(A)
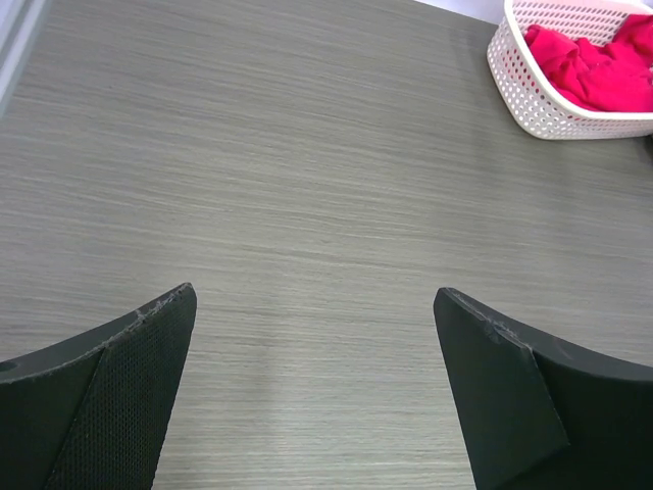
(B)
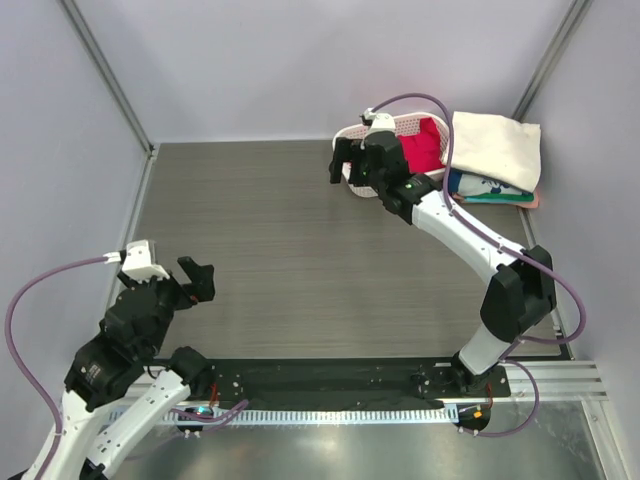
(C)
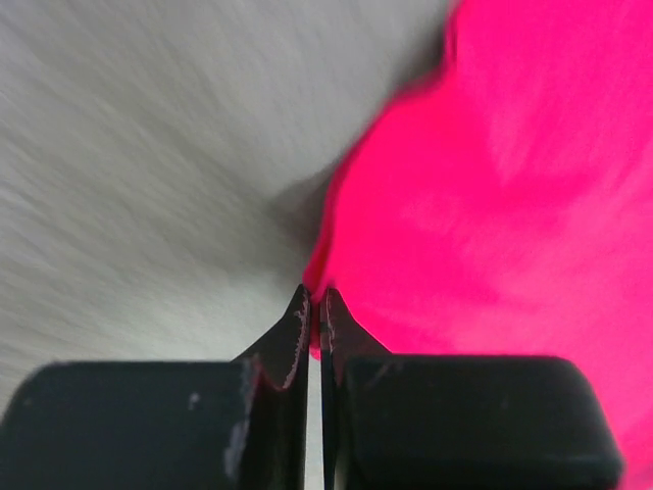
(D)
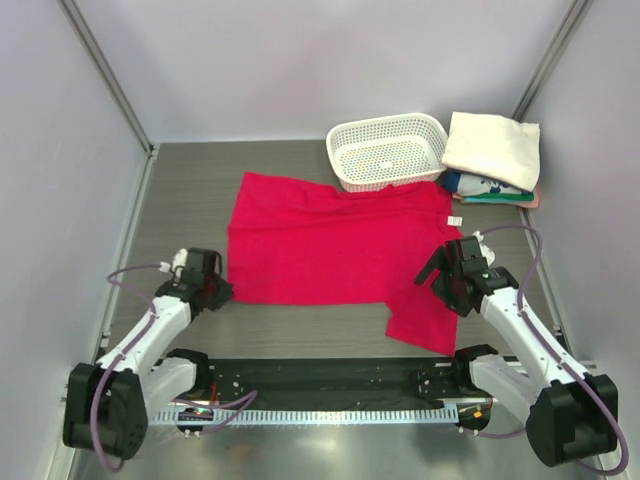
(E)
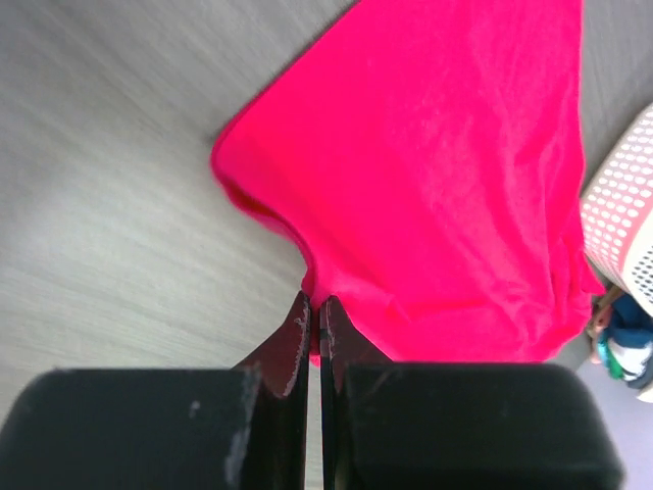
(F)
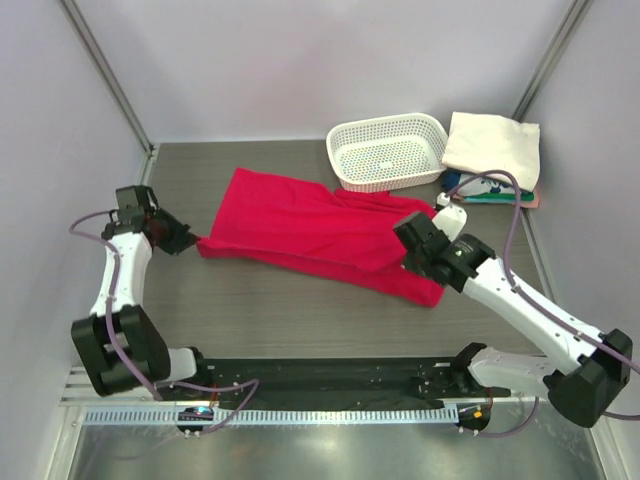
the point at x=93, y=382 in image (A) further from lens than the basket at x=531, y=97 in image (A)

no

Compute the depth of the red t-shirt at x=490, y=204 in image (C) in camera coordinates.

around 18.1 centimetres

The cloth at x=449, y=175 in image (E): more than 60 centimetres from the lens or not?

no

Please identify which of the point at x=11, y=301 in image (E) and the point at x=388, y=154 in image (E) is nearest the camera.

the point at x=11, y=301 in image (E)

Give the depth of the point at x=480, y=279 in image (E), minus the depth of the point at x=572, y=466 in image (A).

35.1 centimetres

